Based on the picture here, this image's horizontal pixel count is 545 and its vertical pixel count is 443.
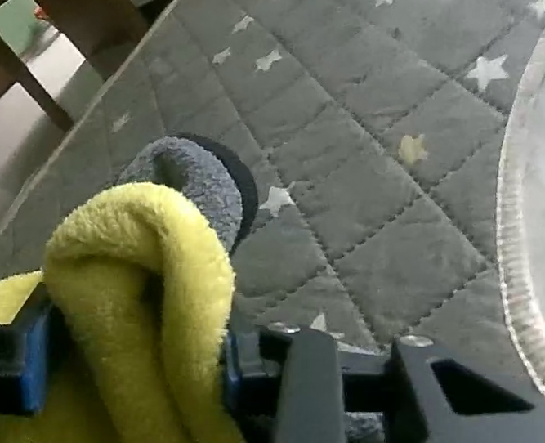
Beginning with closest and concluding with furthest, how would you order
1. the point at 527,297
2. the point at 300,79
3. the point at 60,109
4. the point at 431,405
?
the point at 431,405 < the point at 527,297 < the point at 300,79 < the point at 60,109

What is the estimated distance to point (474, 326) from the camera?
0.658 feet

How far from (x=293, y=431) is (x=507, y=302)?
0.152 meters

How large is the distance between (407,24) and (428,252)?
17.4cm

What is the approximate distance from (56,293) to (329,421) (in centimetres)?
6.1

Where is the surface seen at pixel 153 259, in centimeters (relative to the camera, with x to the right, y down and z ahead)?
(-2.1, 0.7, 10.7)

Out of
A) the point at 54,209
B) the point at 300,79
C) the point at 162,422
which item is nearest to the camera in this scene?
the point at 162,422

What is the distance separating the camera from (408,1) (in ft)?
1.193

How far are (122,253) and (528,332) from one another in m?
0.143

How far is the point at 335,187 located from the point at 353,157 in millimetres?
19

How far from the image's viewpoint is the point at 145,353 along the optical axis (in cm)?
10.4

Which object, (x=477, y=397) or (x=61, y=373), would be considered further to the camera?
(x=61, y=373)

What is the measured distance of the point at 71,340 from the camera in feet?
0.353

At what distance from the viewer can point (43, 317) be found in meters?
0.103

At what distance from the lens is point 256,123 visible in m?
0.370

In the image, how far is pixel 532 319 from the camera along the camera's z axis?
190mm

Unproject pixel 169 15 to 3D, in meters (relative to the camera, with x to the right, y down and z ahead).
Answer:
(-0.107, -0.222, 0.623)

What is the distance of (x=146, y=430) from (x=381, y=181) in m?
0.193

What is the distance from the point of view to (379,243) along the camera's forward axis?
251mm

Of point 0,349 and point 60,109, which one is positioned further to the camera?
point 60,109

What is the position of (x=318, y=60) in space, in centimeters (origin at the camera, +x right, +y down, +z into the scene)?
(3.1, -10.1, 37.8)

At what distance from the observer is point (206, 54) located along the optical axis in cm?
49.1

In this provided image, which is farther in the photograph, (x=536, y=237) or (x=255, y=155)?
(x=255, y=155)
